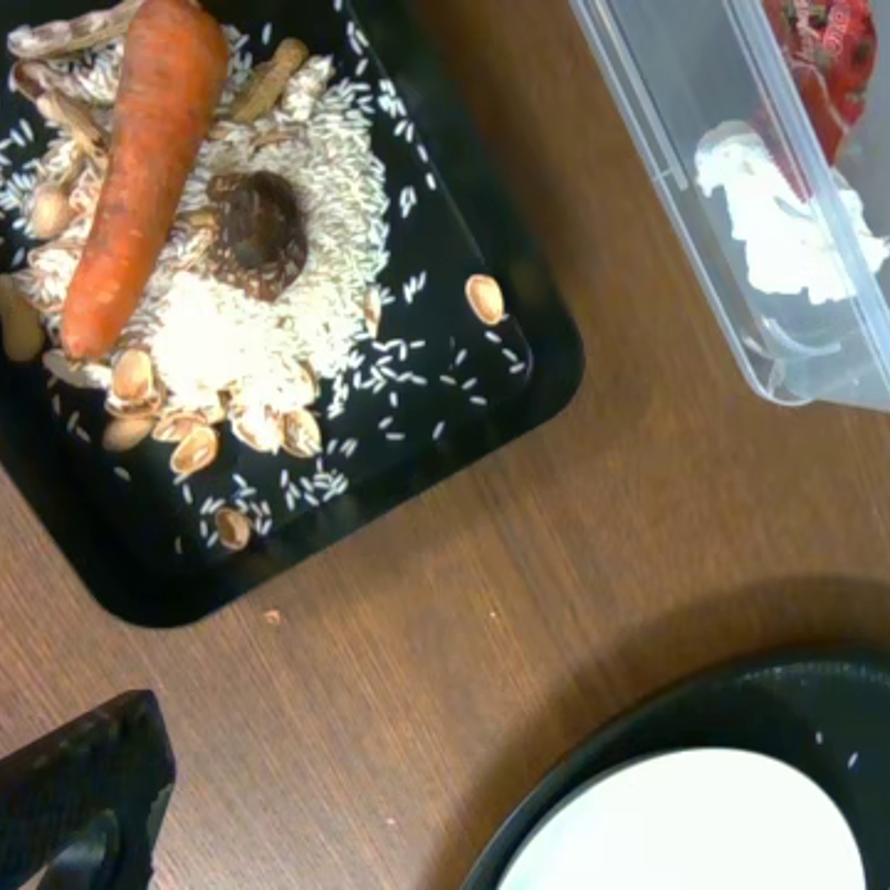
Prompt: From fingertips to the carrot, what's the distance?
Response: 261 mm

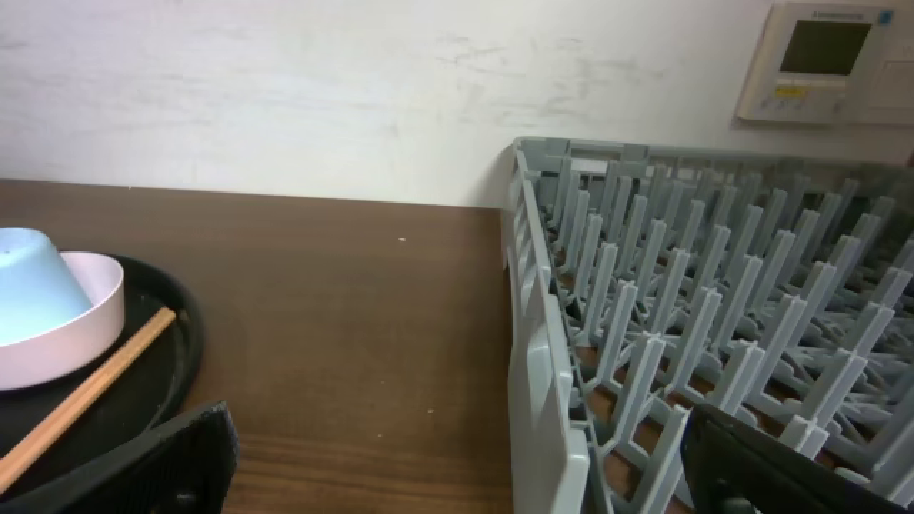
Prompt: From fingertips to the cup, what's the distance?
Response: 337 mm

